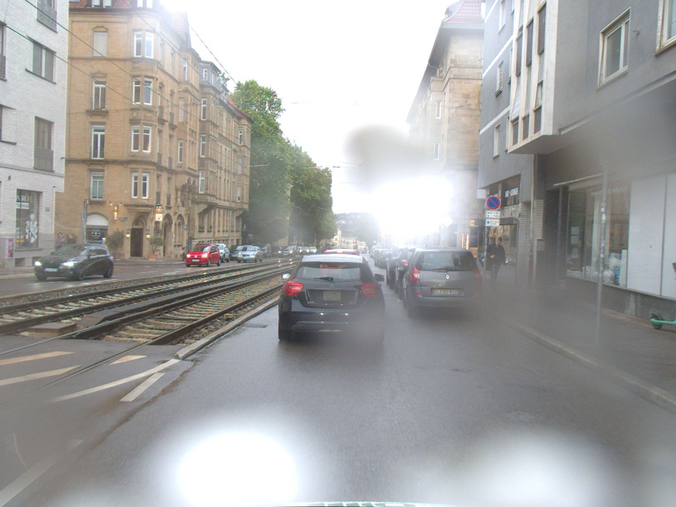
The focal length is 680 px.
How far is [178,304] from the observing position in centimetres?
1740

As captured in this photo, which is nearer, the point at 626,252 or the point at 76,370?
the point at 76,370

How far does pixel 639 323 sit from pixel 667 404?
24.4 ft

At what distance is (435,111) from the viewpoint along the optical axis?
56.3 meters

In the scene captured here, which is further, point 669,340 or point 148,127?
point 148,127

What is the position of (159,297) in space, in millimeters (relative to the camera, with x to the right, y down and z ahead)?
(-5468, 1291, 20781)

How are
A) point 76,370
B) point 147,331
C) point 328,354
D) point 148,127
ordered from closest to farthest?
1. point 76,370
2. point 328,354
3. point 147,331
4. point 148,127

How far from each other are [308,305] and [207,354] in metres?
1.69

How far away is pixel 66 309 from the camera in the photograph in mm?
16730

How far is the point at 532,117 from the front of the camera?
2061 centimetres

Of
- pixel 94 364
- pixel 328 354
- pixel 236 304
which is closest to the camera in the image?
pixel 94 364

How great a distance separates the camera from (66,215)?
2083 inches

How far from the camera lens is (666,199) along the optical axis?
1371cm

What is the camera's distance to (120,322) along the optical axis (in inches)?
518

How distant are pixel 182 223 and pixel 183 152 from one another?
274 inches

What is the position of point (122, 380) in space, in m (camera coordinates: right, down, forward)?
(-2.45, 1.37, 7.73)

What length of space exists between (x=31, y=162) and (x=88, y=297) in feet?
58.9

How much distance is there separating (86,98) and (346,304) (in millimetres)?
47875

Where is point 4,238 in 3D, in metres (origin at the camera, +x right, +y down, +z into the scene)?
(-15.54, -0.69, 31.48)

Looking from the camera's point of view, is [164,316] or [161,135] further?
[161,135]

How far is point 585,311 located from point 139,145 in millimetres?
42785

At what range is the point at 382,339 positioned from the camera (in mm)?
10849

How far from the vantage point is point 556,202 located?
925 inches
